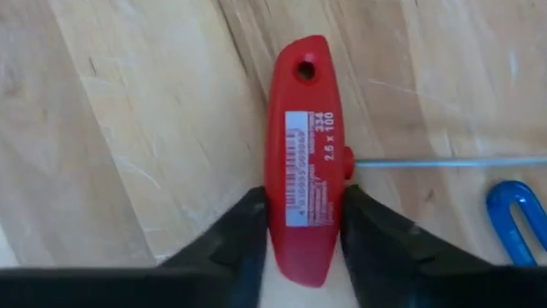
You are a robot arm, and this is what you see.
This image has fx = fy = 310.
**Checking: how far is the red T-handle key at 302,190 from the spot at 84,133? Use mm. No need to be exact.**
64

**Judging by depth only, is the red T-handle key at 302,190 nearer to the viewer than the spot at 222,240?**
No.

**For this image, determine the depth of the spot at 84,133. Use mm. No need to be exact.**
89

